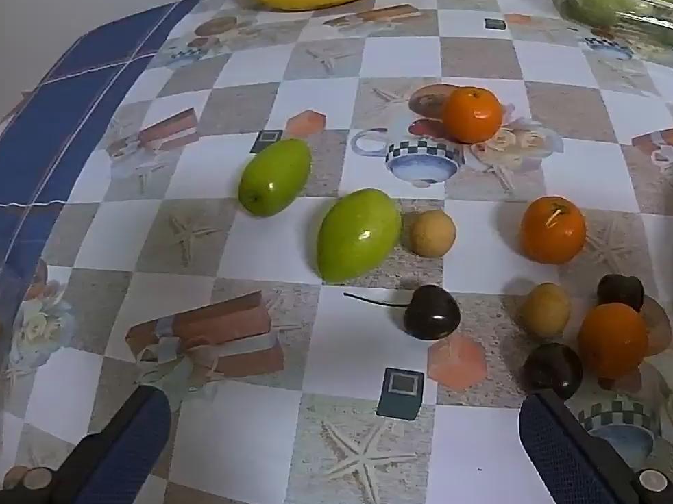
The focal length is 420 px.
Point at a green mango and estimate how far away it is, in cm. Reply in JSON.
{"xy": [362, 227], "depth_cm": 20.9}
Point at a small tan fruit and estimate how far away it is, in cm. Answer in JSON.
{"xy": [434, 230], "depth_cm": 21.5}
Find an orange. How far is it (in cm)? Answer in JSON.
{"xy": [472, 112], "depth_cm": 24.1}
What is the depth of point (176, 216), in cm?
27.7
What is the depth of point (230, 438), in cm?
19.6
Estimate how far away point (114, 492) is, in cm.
6.7
